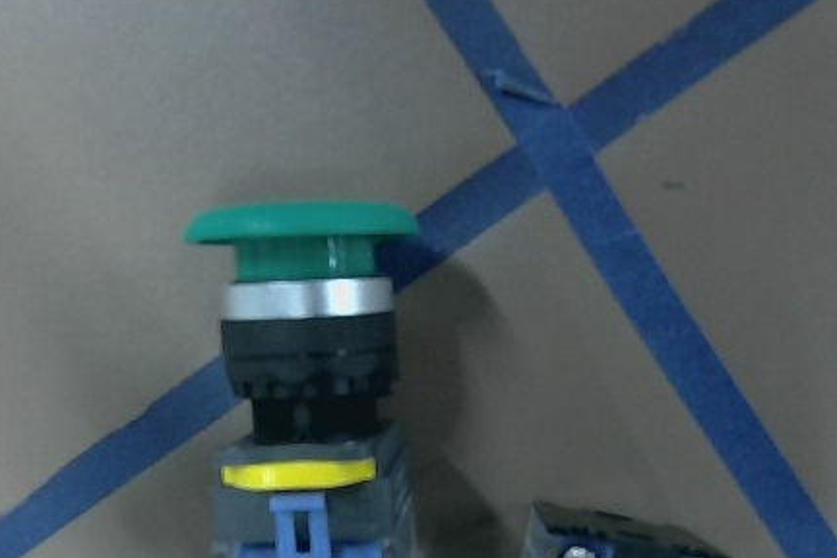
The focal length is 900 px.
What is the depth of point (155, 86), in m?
0.168
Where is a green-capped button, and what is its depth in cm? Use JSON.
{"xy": [301, 241], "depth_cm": 14.0}
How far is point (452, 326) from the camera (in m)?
0.171
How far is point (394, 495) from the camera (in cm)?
14.5
